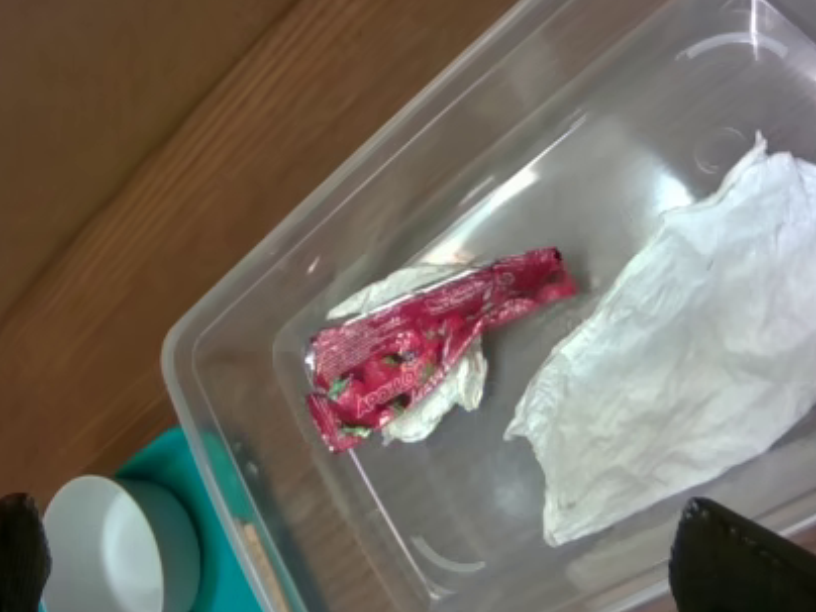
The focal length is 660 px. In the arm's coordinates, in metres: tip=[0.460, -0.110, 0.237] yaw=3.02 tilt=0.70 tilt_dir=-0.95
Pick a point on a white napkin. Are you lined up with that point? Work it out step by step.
White napkin: pixel (750, 306)
Spot straight below the gripper: (609, 403)
Offset right in the picture ≈ 0.055 m
Offset up in the picture ≈ 0.042 m
Picture right, in the arm's axes = (cos(yaw), sin(yaw)) = (cos(3.02), sin(3.02)) = (-0.993, 0.121)
Picture up, in the arm's axes = (-sin(yaw), cos(yaw)) = (-0.121, -0.993)
Move = offset right × picture right + offset up × picture up = 0.055 × (-0.993, 0.121) + 0.042 × (-0.121, -0.993) = (-0.060, -0.035) m
New position = tip + move = (0.460, -0.110) + (-0.060, -0.035) = (0.400, -0.145) m
Distance to move = √((-0.060)² + (-0.035)²) = 0.069 m
Lined up (within 0.02 m)? 0.069 ≥ 0.02, so no
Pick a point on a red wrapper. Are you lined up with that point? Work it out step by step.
Red wrapper: pixel (382, 356)
Spot straight below the gripper: (609, 403)
Offset right in the picture ≈ -0.098 m
Offset up in the picture ≈ 0.019 m
Picture right, in the arm's axes = (cos(yaw), sin(yaw)) = (cos(3.02), sin(3.02)) = (-0.993, 0.121)
Picture up, in the arm's axes = (-sin(yaw), cos(yaw)) = (-0.121, -0.993)
Move = offset right × picture right + offset up × picture up = -0.098 × (-0.993, 0.121) + 0.019 × (-0.121, -0.993) = (0.095, -0.031) m
New position = tip + move = (0.460, -0.110) + (0.095, -0.031) = (0.555, -0.141) m
Distance to move = √(0.095² + (-0.031)²) = 0.100 m
Lined up (within 0.02 m)? 0.100 ≥ 0.02, so no
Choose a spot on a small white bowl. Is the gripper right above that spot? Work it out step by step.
Small white bowl: pixel (122, 586)
Spot straight below the gripper: (609, 403)
Offset right in the picture ≈ -0.327 m
Offset up in the picture ≈ -0.149 m
Picture right, in the arm's axes = (cos(yaw), sin(yaw)) = (cos(3.02), sin(3.02)) = (-0.993, 0.121)
Picture up, in the arm's axes = (-sin(yaw), cos(yaw)) = (-0.121, -0.993)
Move = offset right × picture right + offset up × picture up = -0.327 × (-0.993, 0.121) + (-0.149) × (-0.121, -0.993) = (0.343, 0.108) m
New position = tip + move = (0.460, -0.110) + (0.343, 0.108) = (0.803, -0.002) m
Distance to move = √(0.343² + 0.108²) = 0.360 m
Lined up (within 0.02 m)? 0.360 ≥ 0.02, so no
